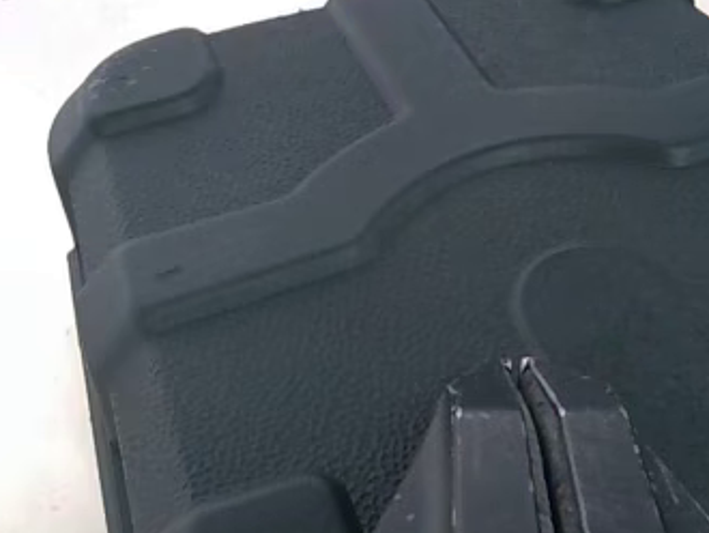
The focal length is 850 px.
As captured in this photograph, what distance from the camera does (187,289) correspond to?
0.130 metres

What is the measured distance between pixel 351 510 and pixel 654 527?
0.157 ft

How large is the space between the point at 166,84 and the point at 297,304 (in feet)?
0.214

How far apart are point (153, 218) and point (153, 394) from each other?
3.7 centimetres

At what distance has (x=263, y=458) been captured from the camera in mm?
110

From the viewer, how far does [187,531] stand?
101 millimetres

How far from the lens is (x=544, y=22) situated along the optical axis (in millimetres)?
182

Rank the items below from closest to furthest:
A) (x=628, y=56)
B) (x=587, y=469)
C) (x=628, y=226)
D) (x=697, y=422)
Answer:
(x=587, y=469), (x=697, y=422), (x=628, y=226), (x=628, y=56)

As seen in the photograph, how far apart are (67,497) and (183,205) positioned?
6.1cm

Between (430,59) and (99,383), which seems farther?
(430,59)

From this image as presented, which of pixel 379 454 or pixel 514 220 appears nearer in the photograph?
pixel 379 454

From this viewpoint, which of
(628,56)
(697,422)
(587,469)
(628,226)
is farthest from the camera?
(628,56)

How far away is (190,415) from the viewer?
0.382ft

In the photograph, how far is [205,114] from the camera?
0.167m

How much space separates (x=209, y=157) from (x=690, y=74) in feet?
0.307

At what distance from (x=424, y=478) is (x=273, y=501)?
0.038m

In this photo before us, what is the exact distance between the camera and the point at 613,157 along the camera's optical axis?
14.6 centimetres

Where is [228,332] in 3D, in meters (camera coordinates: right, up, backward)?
(-0.018, -0.010, -0.125)

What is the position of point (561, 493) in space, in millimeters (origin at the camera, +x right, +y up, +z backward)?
(17, -18, -67)

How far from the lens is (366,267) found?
0.429ft

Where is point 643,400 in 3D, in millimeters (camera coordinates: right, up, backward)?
(37, -17, -106)

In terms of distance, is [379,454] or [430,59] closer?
[379,454]

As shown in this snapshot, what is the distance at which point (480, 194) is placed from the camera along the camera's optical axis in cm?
14.0
